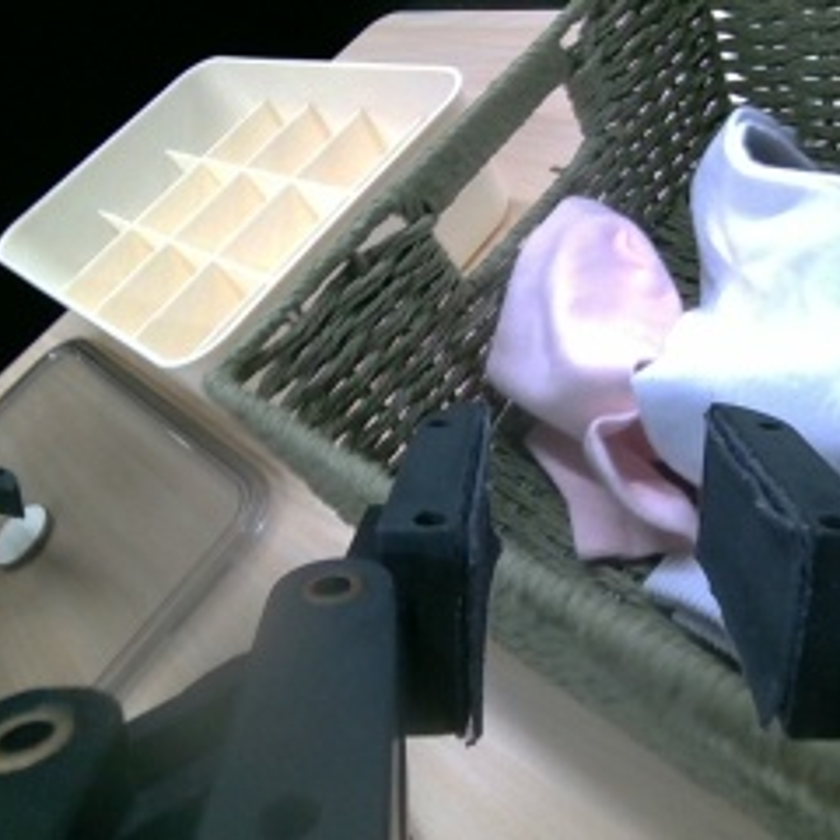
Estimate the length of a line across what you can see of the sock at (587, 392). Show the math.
True span ~ 13.1 cm
Edge pixels: (574, 197), (599, 553)
Apparent span = sqrt((599 - 574)**2 + (553 - 197)**2) = 357 px
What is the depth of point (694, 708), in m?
0.118
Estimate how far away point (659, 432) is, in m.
0.215
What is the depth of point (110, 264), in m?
0.470
